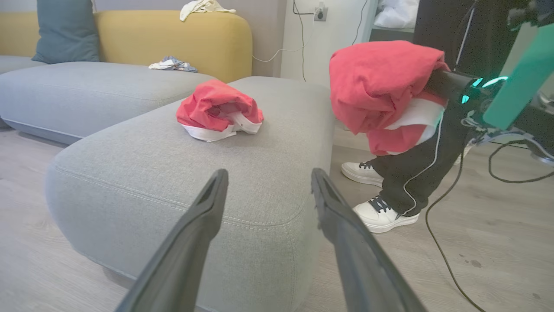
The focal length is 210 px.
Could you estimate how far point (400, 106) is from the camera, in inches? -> 7.9 inches
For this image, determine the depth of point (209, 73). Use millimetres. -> 1290 millimetres
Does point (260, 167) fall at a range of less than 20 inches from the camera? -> yes
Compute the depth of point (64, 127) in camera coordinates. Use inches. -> 36.8 inches
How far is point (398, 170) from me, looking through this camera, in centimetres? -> 70.7 centimetres
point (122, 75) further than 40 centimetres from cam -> yes
